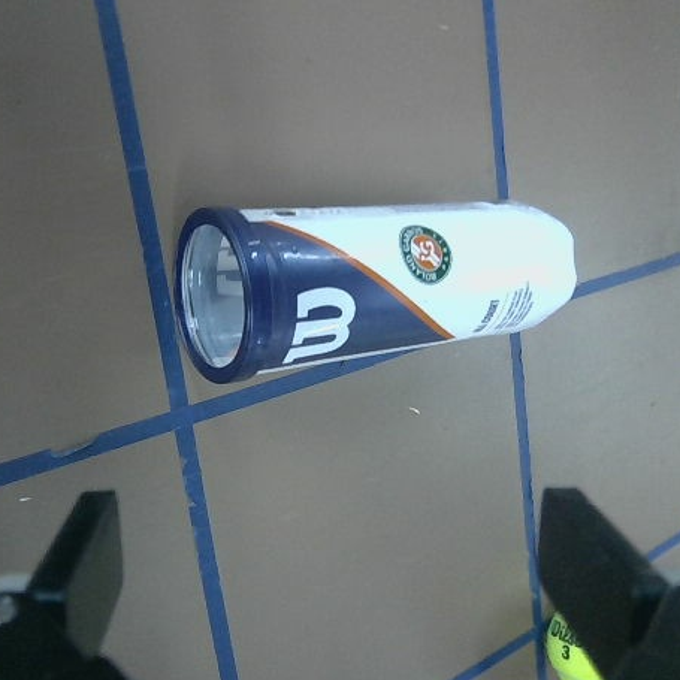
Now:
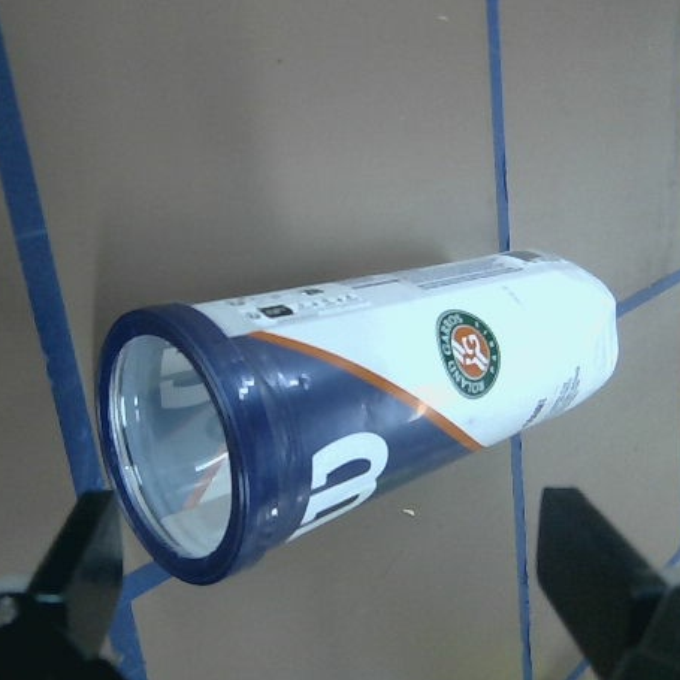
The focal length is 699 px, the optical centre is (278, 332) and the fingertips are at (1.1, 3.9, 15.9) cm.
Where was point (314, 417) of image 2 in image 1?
[300, 272]
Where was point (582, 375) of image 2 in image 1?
[534, 289]
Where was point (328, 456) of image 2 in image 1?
[309, 298]
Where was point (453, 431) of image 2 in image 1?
[408, 304]
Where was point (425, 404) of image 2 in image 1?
[384, 279]
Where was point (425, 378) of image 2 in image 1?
[384, 263]
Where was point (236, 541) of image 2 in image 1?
[243, 351]
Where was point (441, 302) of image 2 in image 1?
[408, 219]
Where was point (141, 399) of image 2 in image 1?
[203, 273]
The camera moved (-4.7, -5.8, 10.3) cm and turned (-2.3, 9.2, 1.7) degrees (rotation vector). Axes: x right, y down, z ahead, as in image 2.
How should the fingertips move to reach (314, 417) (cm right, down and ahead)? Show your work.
In image 1: (300, 272)
Lens distortion: small
Corrected for the turn = (300, 272) rotated by (2.3, -9.2, -1.7) degrees = (185, 244)
Shift in y = 244 - 417 = -173 px
Pixels from centre = 244 - 332 = -88 px
Depth = (focal length * move down - pixels from centre * move ahead) / shift = (699 * (-5.8) - (-88) * 10.3) / (-173) = (-4054.2 - (-906.4)) / (-173) = -3147.8 / (-173) = 18.2 cm
Right of the camera = (x - centre x) * depth / focal length = (314 - 278) * 18.2 / 699 = 0.9 cm
Down from the camera = (y - centre y) * depth / focal length = (417 - 332) * 18.2 / 699 = 2.2 cm
Offset = (right, down, depth) - fingertips = (0.9, 2.2, 18.2) - (1.1, 3.9, 15.9) = (-0.2, -1.7, 2.3) cm
Is that point where the fingertips would close? no
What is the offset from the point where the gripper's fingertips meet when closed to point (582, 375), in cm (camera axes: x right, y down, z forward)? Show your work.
In image 1: (534, 289)
Lens distortion: small
Corrected for the turn = (534, 289) rotated by (2.3, -9.2, -1.7) degrees = (412, 258)
Shift in x = 412 - 582 = -170 px
Pixels from centre = 412 - 278 = 134 px
Depth = (focal length * move right - pixels from centre * move ahead) / shift = (699 * (-4.7) - 134 * 10.3) / (-170) = (-3285.3 - 1380.2) / (-170) = -4665.5 / (-170) = 27.4 cm
Right of the camera = (x - centre x) * depth / focal length = (582 - 278) * 27.4 / 699 = 11.9 cm
Down from the camera = (y - centre y) * depth / focal length = (375 - 332) * 27.4 / 699 = 1.7 cm
Offset = (right, down, depth) - fingertips = (11.9, 1.7, 27.4) - (1.1, 3.9, 15.9) = (10.8, -2.2, 11.5) cm
Is that point where the fingertips would close? no
